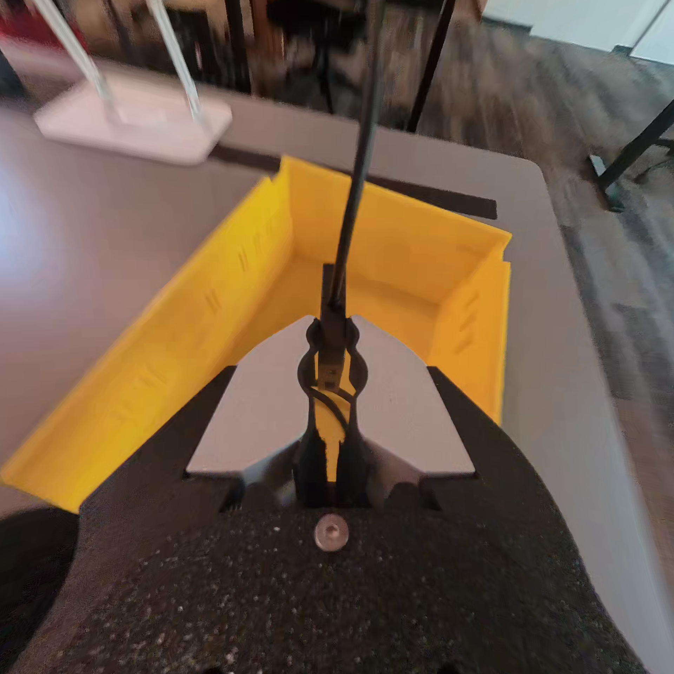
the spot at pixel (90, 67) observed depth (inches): 16
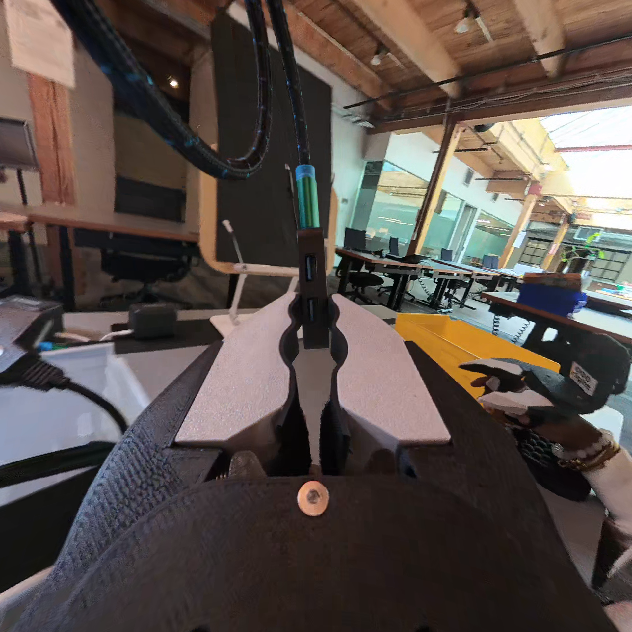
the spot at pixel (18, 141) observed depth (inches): 75
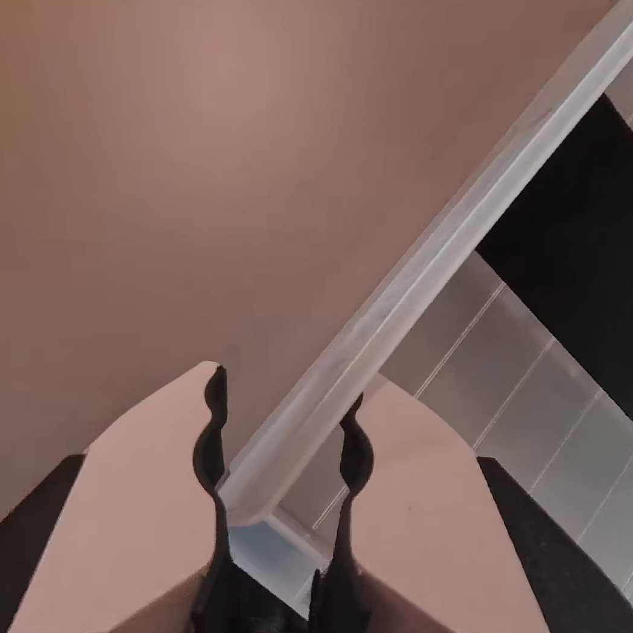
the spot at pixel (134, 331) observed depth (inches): 7
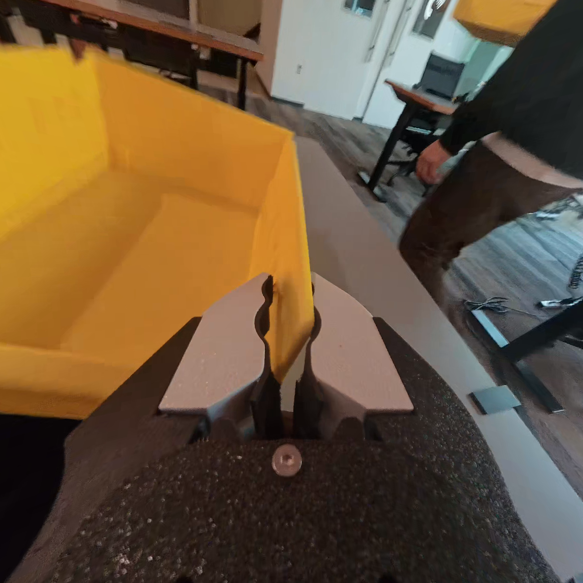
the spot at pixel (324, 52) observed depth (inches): 141
